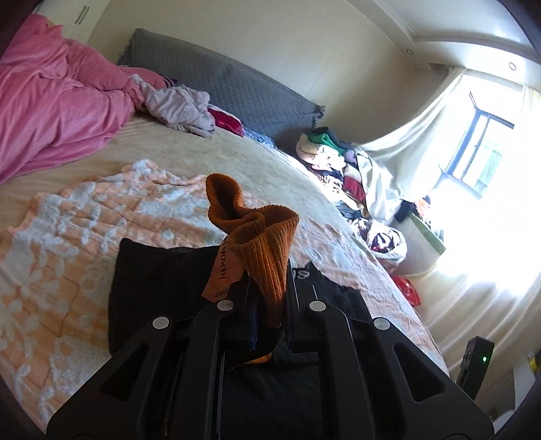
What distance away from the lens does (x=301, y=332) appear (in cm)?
6.5

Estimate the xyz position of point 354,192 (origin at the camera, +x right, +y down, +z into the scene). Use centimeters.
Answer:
(76.5, -20.9, 177.7)

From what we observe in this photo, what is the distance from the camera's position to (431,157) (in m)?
1.68

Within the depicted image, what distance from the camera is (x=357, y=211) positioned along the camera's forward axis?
1.82m

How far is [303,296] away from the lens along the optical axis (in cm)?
8.3

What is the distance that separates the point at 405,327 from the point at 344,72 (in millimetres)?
2545

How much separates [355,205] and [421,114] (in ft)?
3.99

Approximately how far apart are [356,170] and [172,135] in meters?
1.56

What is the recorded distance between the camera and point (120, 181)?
0.33 metres

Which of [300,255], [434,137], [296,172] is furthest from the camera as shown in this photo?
[434,137]

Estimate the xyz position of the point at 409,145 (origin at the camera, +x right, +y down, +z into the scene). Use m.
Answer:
(1.472, -0.745, 1.743)

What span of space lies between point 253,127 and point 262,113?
0.531 feet

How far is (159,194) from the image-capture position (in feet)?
1.26

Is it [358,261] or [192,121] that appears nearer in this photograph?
[358,261]

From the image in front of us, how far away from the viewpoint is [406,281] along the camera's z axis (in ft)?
4.67

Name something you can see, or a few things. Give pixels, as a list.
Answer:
- peach floral bedspread [68, 237]

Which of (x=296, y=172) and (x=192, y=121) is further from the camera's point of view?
(x=296, y=172)

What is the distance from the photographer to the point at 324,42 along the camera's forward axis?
167.8 centimetres
